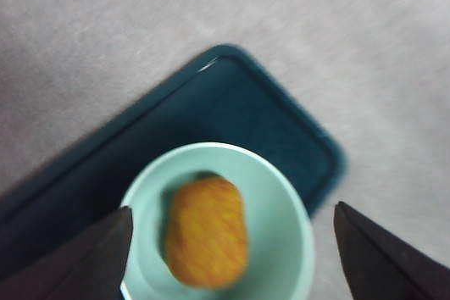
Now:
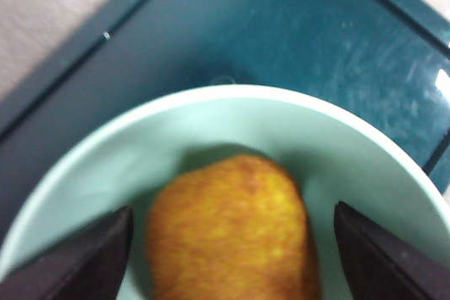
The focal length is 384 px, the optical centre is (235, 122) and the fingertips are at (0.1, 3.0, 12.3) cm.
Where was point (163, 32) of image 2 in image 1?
[178, 112]
